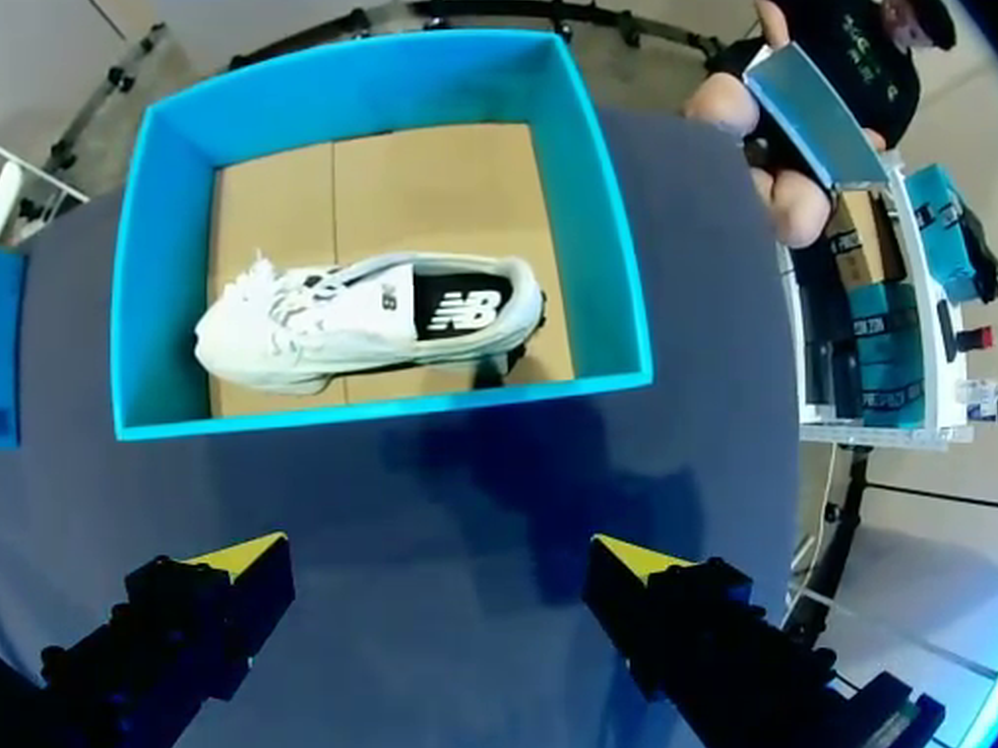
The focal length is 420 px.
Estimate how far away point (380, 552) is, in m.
0.371
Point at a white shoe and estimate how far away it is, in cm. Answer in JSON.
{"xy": [373, 317], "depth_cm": 26.8}
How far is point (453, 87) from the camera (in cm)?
31.3
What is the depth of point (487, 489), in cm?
37.2
